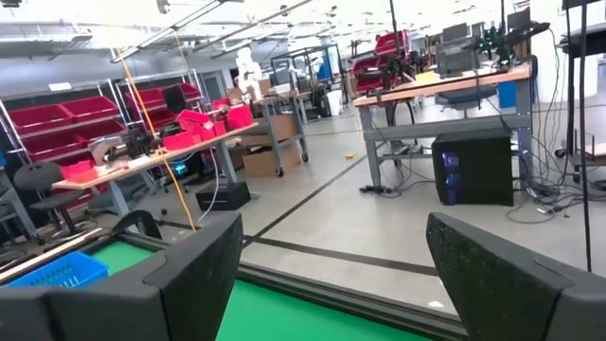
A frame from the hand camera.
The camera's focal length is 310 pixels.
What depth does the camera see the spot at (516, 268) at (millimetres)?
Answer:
Approximately 66 millimetres.
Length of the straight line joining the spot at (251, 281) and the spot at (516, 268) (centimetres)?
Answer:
Approximately 39.1 centimetres.
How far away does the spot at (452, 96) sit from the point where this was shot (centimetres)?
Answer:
Approximately 295.5 centimetres.
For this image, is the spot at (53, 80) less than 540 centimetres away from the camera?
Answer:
Yes.
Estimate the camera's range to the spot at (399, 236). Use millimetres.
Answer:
Approximately 1920 millimetres.
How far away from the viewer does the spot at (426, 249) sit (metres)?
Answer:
Approximately 1.737 metres.
